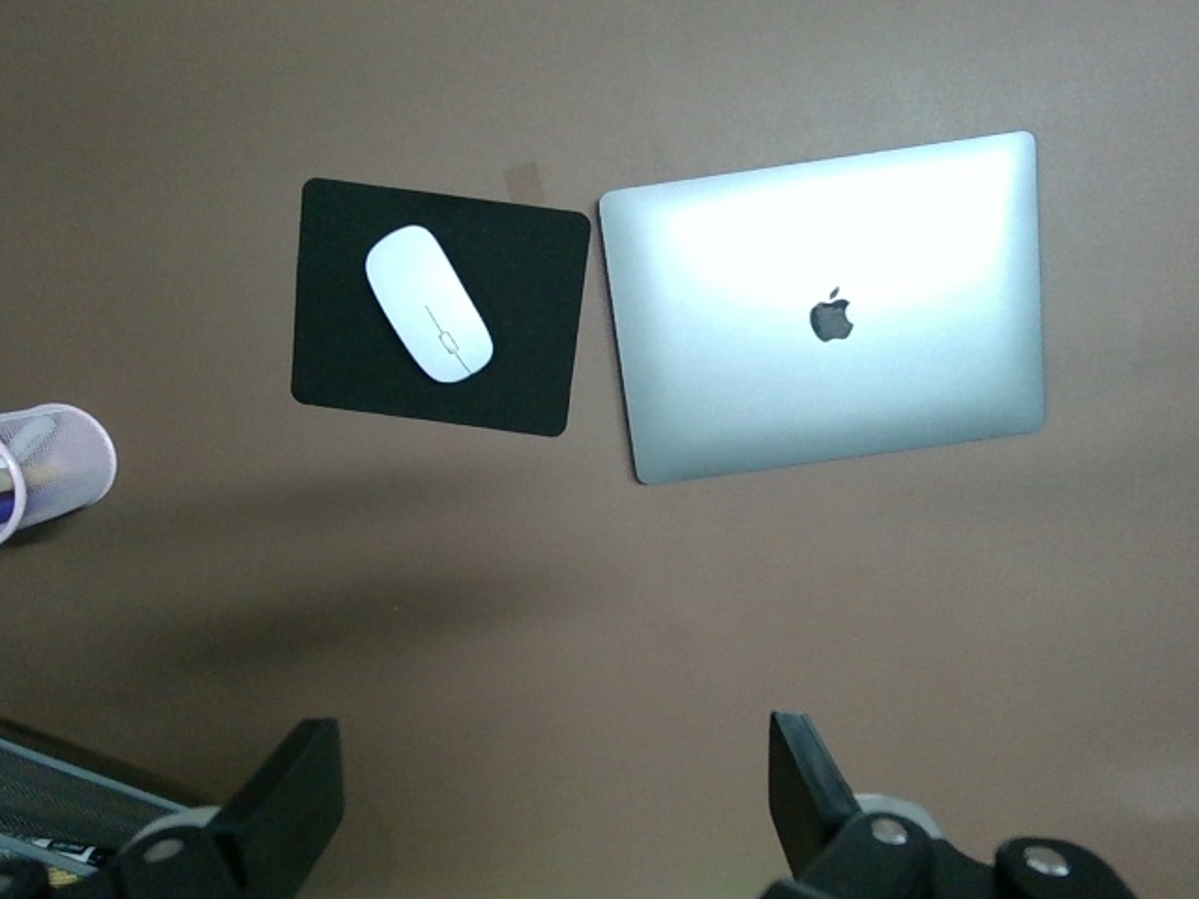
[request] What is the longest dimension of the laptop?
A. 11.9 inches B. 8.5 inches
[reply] A
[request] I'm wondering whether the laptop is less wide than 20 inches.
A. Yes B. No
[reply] A
